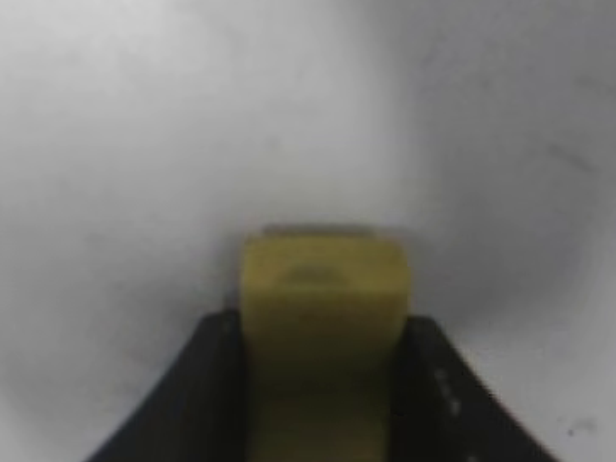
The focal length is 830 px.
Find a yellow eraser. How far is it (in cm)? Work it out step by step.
Pixel: (314, 298)
Endpoints: (246, 355), (391, 355)
Apparent span = 391 - 246 = 145 px
True span ≈ 1.9 cm
Distance = focal length * true span / apparent span = 830 * 1.9 / 145 = 10.9 cm
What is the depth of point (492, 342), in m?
0.129
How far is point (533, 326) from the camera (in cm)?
12.8
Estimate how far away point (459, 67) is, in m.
0.110
